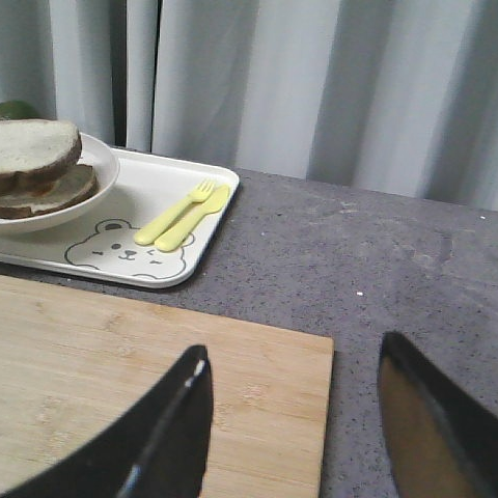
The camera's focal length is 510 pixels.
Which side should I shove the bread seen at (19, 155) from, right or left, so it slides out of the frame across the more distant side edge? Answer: left
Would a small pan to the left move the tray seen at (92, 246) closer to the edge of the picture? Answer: no
